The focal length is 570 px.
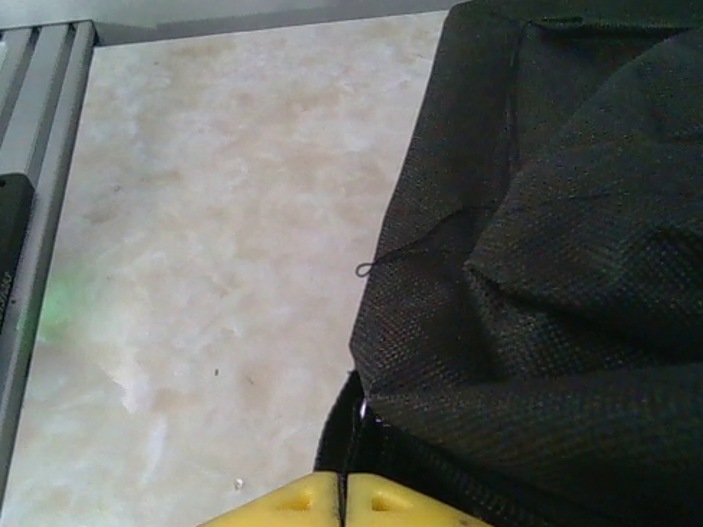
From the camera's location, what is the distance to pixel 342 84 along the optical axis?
0.40m

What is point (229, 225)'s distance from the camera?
307mm

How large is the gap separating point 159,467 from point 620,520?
183mm

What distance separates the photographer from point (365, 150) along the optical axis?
351 mm

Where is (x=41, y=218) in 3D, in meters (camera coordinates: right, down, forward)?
(-0.173, -0.025, 0.312)

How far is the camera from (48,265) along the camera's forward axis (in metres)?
0.29

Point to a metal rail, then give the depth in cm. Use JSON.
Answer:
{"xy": [20, 285], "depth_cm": 27.9}

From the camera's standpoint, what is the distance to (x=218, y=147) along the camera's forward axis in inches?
14.01

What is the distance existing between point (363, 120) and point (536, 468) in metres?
0.32

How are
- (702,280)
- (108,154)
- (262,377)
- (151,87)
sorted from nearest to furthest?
(702,280) → (262,377) → (108,154) → (151,87)

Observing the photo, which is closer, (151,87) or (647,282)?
(647,282)

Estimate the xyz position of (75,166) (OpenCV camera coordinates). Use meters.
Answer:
(-0.169, -0.059, 0.345)

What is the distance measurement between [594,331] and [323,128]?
0.30 m

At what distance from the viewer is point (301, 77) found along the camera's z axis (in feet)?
1.36

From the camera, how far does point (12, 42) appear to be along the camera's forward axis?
18.12 inches

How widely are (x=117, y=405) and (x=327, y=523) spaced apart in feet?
0.62

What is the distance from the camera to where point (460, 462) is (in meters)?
0.09

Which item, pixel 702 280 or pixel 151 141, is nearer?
pixel 702 280
